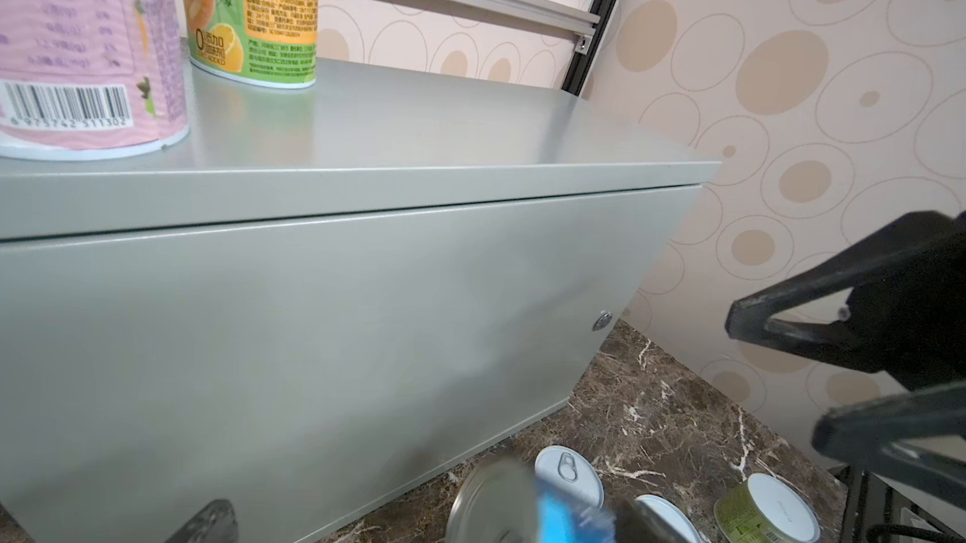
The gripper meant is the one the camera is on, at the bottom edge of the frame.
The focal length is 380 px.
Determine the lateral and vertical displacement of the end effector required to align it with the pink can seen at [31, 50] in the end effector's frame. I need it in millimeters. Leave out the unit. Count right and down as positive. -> (-105, -98)
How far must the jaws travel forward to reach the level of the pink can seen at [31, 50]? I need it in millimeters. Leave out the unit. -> 60
